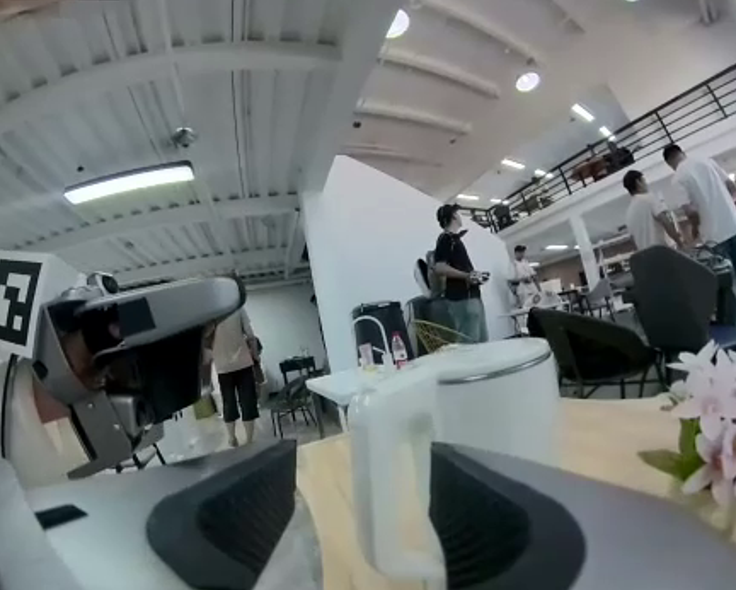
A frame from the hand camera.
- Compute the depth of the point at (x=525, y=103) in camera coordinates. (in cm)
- It's roughly 428.5 cm from the lens.
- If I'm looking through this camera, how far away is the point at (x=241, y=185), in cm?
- Roughly 247.0 cm.
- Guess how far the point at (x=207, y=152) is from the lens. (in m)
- It's 1.882 m away.
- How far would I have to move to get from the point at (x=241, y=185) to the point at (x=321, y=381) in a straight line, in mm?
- I get 2226 mm.
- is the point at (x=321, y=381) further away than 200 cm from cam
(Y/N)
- N
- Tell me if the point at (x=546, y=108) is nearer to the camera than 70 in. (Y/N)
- N
